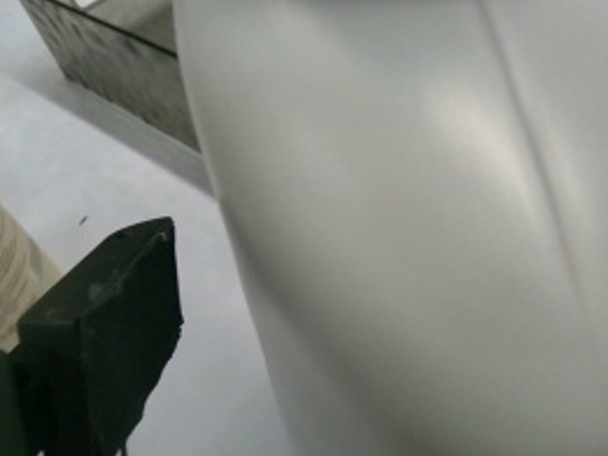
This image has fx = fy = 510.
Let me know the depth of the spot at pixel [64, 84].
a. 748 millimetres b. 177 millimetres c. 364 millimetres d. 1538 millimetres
c.
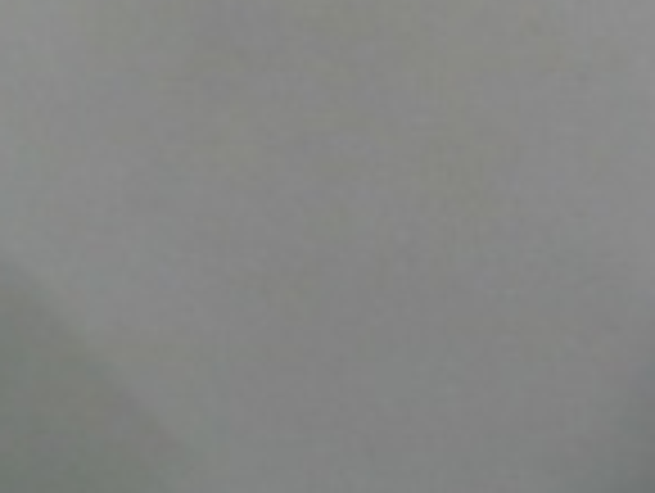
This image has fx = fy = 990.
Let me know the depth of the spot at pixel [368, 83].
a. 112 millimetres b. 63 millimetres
a.
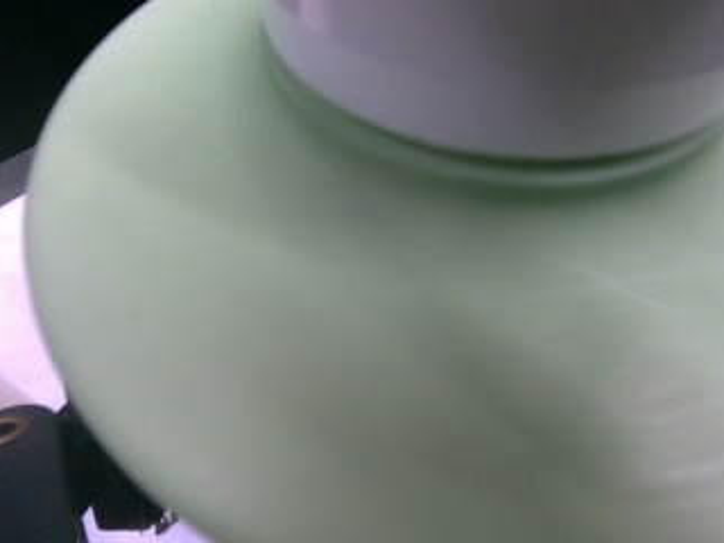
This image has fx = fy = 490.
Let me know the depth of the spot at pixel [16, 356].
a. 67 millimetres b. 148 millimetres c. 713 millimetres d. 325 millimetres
d.
